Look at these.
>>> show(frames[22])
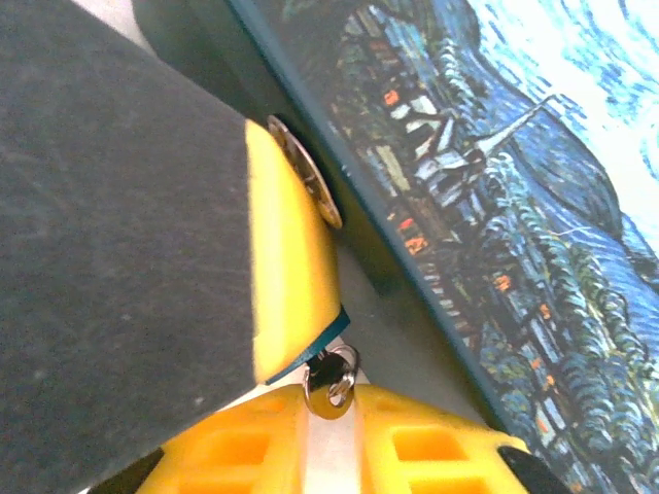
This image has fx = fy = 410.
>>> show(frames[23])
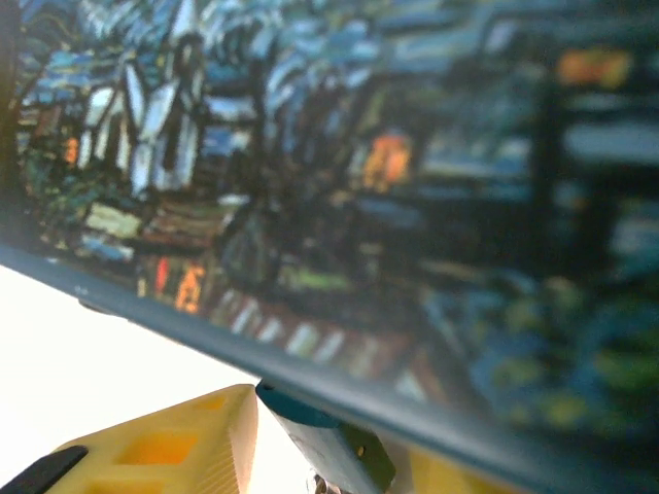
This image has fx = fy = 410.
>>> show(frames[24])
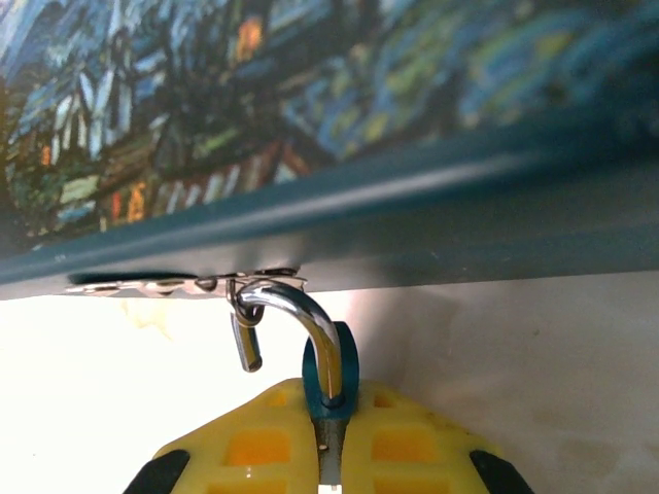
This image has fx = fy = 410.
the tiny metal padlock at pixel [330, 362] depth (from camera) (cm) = 7.2
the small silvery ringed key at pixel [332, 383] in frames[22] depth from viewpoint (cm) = 9.0
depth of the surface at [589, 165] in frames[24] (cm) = 3.4
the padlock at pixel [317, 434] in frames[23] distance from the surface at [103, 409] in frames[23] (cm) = 13.0
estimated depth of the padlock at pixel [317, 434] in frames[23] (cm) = 7.4
